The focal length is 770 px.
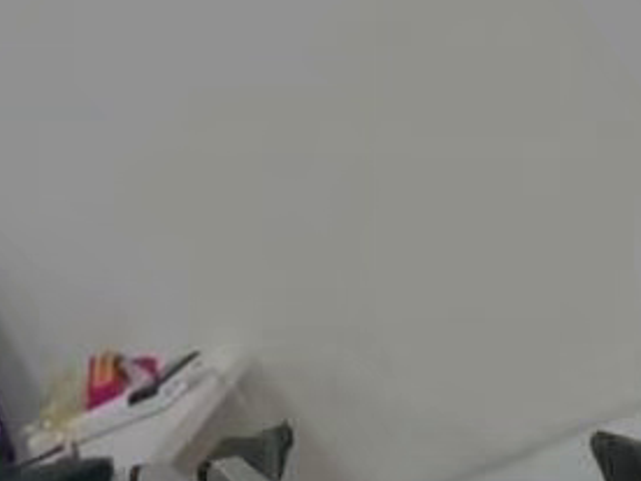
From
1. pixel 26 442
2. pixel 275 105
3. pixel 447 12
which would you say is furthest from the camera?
pixel 26 442

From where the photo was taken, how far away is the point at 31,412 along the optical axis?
0.821 metres

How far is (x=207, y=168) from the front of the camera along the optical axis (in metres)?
0.723

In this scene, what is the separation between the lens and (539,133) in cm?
63.9

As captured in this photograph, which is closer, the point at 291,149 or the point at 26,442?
the point at 291,149

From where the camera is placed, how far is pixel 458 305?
0.687 metres

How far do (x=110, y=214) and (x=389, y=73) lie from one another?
30.0cm

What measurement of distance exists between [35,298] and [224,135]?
26.0cm

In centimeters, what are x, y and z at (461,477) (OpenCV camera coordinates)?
(13.6, 22.7, 71.9)

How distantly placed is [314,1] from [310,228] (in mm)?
200

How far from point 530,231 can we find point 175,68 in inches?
13.78

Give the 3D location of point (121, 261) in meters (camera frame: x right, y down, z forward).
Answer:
(-0.188, 0.020, 0.764)

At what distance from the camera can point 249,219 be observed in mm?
722

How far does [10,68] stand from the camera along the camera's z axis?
0.752 m

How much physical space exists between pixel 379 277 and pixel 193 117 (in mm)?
223

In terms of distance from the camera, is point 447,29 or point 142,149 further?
point 142,149

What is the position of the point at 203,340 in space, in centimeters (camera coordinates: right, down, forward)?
(-11.1, 9.7, 75.9)

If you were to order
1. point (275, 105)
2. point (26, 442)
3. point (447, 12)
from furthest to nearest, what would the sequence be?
1. point (26, 442)
2. point (275, 105)
3. point (447, 12)

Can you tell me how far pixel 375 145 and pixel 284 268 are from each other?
0.473 ft

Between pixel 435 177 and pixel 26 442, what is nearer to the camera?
pixel 435 177

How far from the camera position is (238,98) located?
701mm

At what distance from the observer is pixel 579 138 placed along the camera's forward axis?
63.0 centimetres

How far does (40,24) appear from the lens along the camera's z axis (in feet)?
2.414
